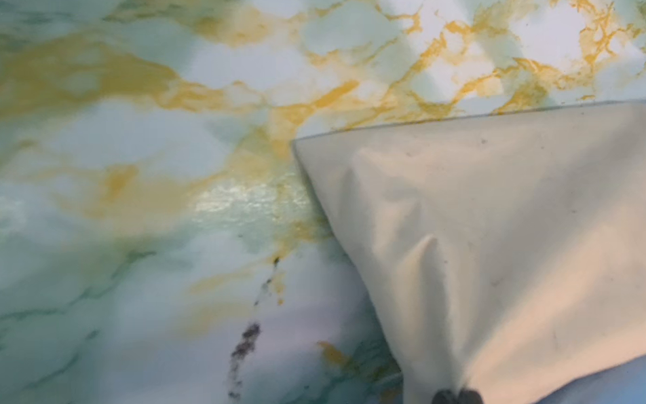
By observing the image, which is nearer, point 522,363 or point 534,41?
point 522,363

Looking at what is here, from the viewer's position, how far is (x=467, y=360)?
0.305ft

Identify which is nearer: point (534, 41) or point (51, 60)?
point (51, 60)

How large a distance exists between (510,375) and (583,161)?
2.47 inches

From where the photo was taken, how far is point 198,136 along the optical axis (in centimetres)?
11.0

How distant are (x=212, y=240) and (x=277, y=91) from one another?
0.035 m

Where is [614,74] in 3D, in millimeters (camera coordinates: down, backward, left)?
(-45, -150, -110)

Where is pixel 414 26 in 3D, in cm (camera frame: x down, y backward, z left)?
(-4.6, -12.3, -2.6)

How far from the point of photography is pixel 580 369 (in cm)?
10.3

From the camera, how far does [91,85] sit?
0.104 meters

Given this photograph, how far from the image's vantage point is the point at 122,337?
11.1 centimetres

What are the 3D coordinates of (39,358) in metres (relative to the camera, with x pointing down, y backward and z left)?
(0.027, -0.107, 0.051)

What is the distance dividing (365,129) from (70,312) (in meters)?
0.071

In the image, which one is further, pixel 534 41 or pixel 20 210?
pixel 534 41

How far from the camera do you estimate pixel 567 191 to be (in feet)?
0.373

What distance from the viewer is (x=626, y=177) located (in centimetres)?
11.6

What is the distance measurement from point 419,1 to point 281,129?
0.169ft

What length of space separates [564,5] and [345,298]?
11.7 centimetres

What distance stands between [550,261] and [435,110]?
5.1 centimetres

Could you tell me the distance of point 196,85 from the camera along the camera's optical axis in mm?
109

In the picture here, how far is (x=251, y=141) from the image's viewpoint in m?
0.114
